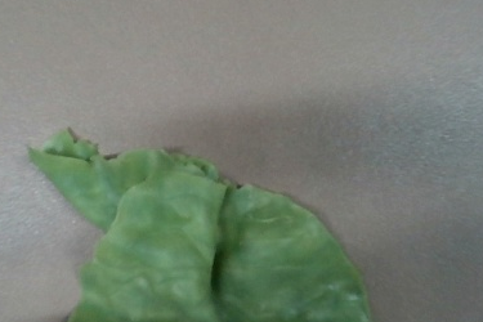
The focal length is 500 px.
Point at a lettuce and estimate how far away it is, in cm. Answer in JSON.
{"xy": [219, 312], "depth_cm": 17.7}
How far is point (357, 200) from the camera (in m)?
0.182
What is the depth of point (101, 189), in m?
0.177
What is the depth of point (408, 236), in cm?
18.2
